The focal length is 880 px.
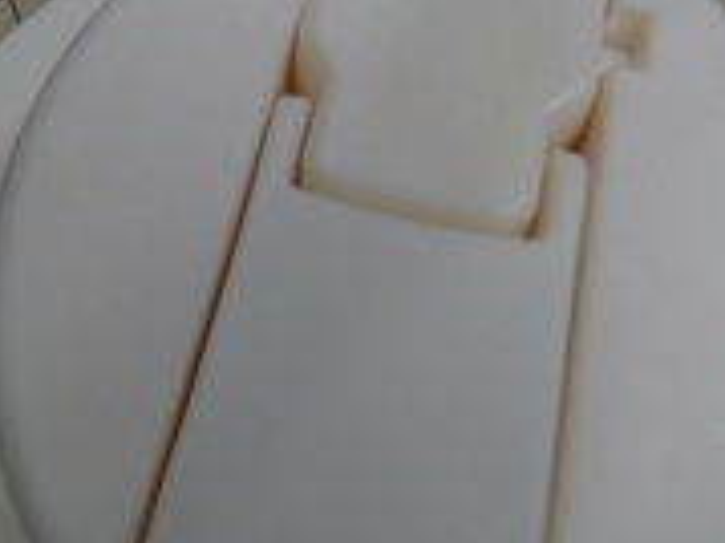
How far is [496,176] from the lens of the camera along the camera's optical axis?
0.191ft

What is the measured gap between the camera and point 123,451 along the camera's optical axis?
1.96 inches

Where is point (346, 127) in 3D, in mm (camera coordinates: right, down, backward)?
(-1, -10, -59)

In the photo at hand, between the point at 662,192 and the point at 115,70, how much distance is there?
38 mm

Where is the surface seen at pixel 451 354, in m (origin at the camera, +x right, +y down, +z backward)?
(0.005, 0.005, -0.053)

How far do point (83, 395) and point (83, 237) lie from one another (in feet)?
0.034

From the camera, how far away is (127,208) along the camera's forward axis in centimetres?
5.6

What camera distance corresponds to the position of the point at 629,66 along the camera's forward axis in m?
0.065

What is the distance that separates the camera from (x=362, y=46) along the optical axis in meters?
0.062

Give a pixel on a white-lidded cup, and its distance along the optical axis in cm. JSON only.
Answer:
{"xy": [403, 350], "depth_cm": 5.3}

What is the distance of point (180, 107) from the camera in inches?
2.35

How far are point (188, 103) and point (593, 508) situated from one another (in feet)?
0.119

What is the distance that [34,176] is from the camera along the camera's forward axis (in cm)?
5.7

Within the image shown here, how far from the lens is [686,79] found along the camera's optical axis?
0.064 m
